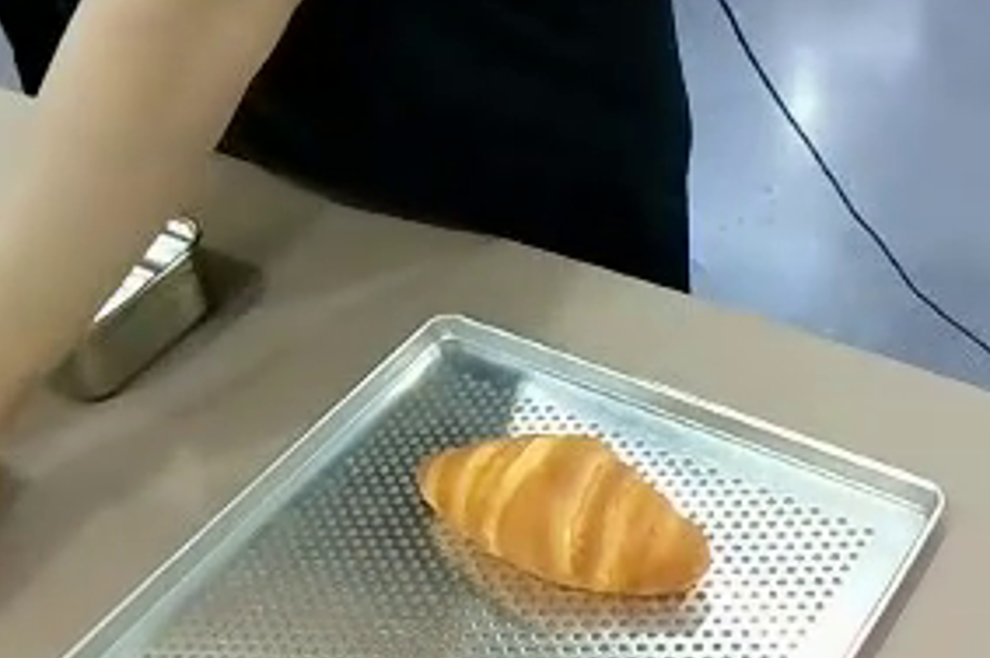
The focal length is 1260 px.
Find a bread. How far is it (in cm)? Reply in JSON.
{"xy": [561, 509], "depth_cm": 54.0}
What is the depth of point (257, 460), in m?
0.67
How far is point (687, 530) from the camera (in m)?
0.54
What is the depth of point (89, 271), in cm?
57.6
